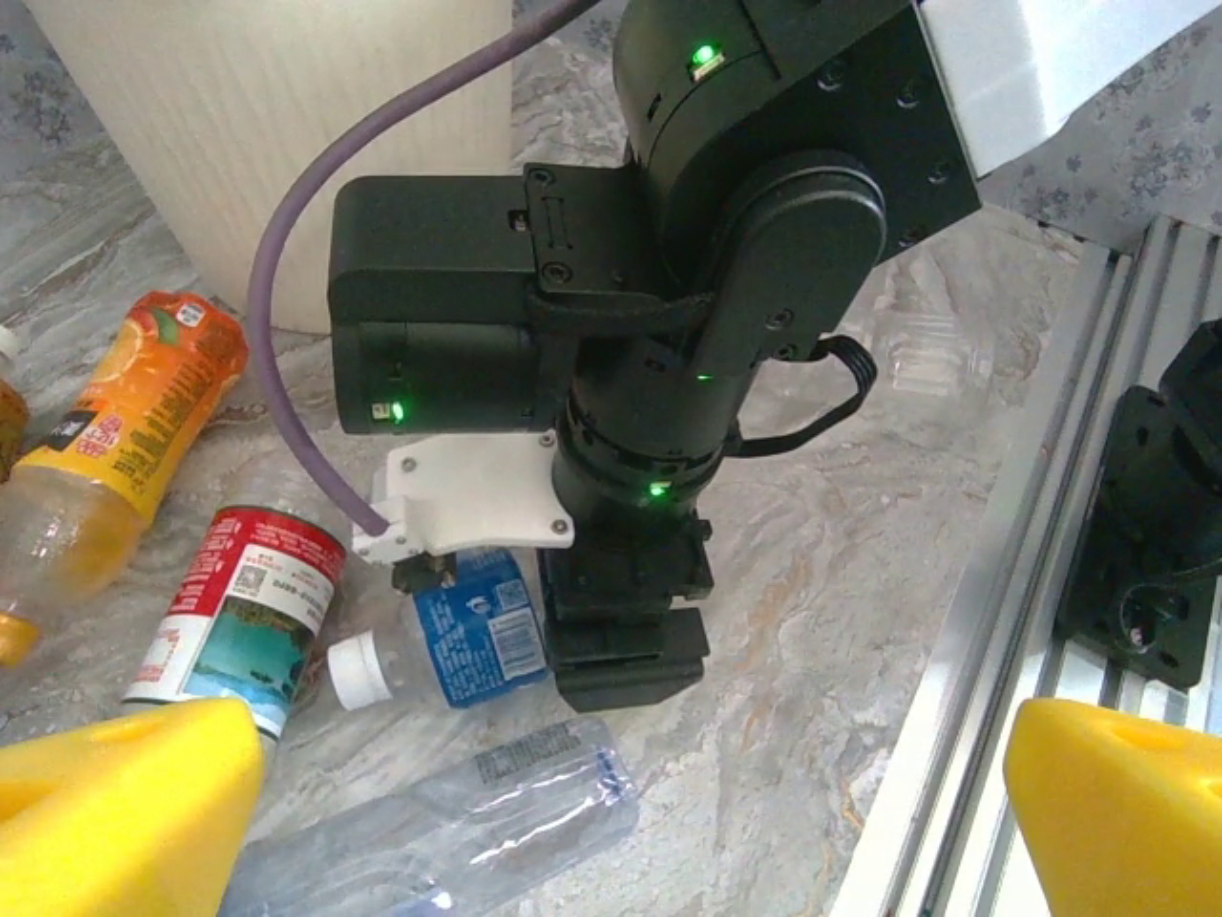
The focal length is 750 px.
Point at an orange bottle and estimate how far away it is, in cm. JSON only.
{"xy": [142, 413], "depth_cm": 37.4}
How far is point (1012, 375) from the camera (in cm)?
49.8
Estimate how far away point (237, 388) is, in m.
0.45
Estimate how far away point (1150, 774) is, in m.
0.07
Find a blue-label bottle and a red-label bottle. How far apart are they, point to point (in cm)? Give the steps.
Blue-label bottle: pixel (480, 640), depth ≈ 31.0 cm
Red-label bottle: pixel (249, 614), depth ≈ 31.6 cm
Offset in the image plane ≈ 10.0 cm
Depth offset = 31.6 - 31.0 = 0.6 cm
Straight-line distance = √(offset in the image plane² + depth offset²) = √(10.0² + 0.6²) = 10.0 cm
